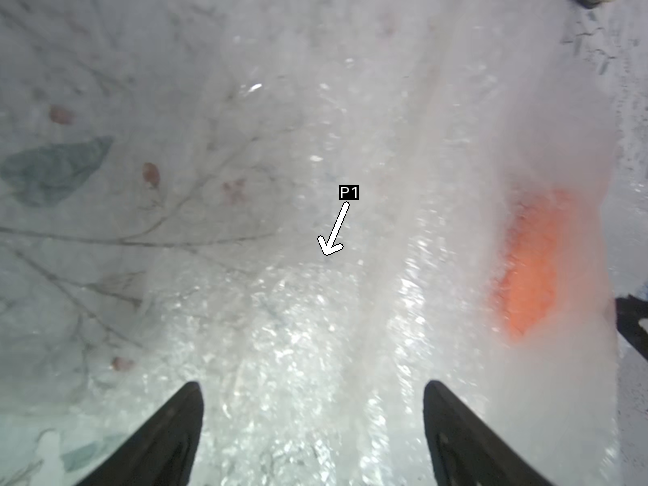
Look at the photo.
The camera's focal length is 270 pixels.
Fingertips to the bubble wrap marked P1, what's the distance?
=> Approx. 7.1 cm
